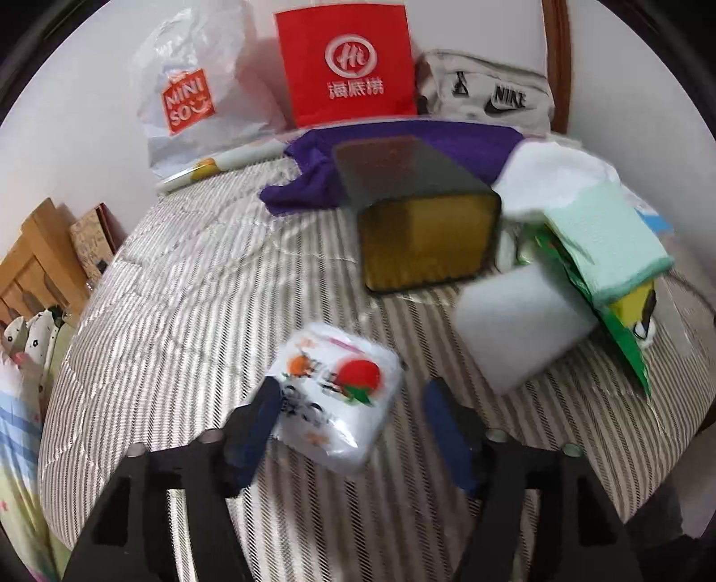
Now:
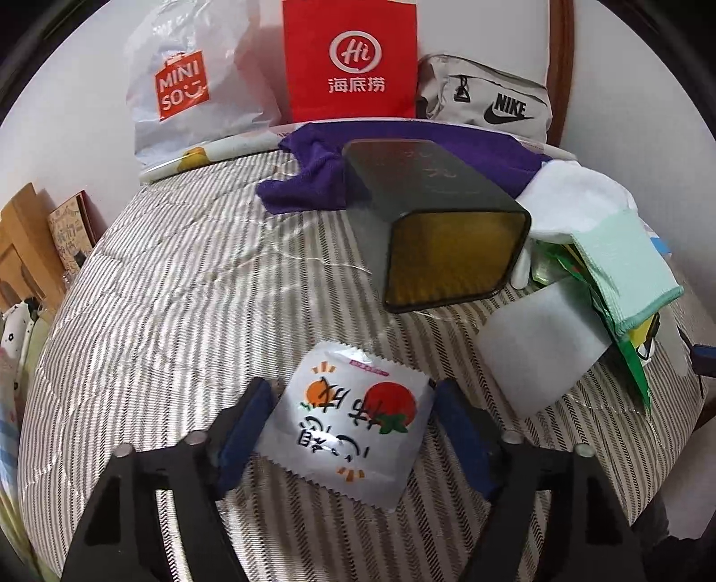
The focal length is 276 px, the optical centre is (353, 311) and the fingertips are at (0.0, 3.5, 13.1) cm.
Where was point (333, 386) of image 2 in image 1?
[313, 360]
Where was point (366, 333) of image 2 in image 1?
[349, 316]
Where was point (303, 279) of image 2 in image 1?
[298, 272]
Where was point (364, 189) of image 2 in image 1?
[344, 186]
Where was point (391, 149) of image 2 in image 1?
[377, 147]
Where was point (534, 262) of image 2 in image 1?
[520, 244]
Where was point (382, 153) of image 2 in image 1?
[368, 152]
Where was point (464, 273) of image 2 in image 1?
[444, 258]
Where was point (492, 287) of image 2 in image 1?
[475, 270]
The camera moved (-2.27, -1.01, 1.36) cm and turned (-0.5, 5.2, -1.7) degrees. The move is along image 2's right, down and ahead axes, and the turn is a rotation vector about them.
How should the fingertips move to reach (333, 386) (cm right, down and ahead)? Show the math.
Same point in image 1: (313, 360)
Lens distortion: small
Without the rotation = (313, 360) rotated by (0.5, -5.2, 1.7) degrees = (286, 357)
Disparity in x = 286 − 333 = -47 px
Pixels from centre = 286 − 353 = -67 px
Depth = (focal length × move right − pixels from centre × move ahead) ÷ disparity = (276 × (-2.27) − (-67) × 1.36) ÷ (-47) = (-626.52 − (-91.12)) ÷ (-47) = -535.4 ÷ (-47) = 11.4 cm
Right of the camera = (x − centre x) × depth ÷ focal length = (333 − 353) × 11.4 ÷ 276 = -0.8 cm
Down from the camera = (y − centre y) × depth ÷ focal length = (386 − 311) × 11.4 ÷ 276 = 3.1 cm
Offset = (right, down, depth) − fingertips = (-0.8, 3.1, 11.4) − (0.0, 3.5, 13.1) = (-0.8, -0.4, -1.7) cm
Between the fingers? yes
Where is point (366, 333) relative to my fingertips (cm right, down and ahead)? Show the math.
Same point in image 1: (349, 316)
Lens distortion: small
Without the rotation = (349, 316) rotated by (0.5, -5.2, 1.7) degrees = (324, 313)
Disparity in x = 324 − 366 = -42 px
Pixels from centre = 324 − 353 = -29 px
Depth = (focal length × move right − pixels from centre × move ahead) ÷ disparity = (276 × (-2.27) − (-29) × 1.36) ÷ (-42) = (-626.52 − (-39.44)) ÷ (-42) = -587.08 ÷ (-42) = 14.0 cm
Right of the camera = (x − centre x) × depth ÷ focal length = (366 − 353) × 14.0 ÷ 276 = 0.7 cm
Down from the camera = (y − centre y) × depth ÷ focal length = (333 − 311) × 14.0 ÷ 276 = 1.1 cm
Offset = (right, down, depth) − fingertips = (0.7, 1.1, 14.0) − (0.0, 3.5, 13.1) = (0.7, -2.4, 0.9) cm
Between the fingers? no
